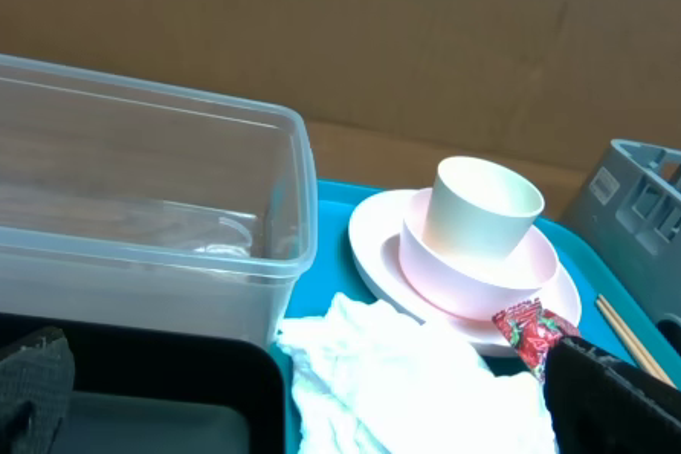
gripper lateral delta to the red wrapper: Right by 13 cm
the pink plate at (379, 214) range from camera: 44 cm
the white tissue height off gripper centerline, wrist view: Down by 14 cm
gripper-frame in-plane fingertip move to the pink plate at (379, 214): Right by 6 cm, down by 15 cm
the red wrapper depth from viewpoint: 29 cm
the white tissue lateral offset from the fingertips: Right by 5 cm
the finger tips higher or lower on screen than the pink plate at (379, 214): Lower
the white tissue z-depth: 25 cm
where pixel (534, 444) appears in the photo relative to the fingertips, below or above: Below
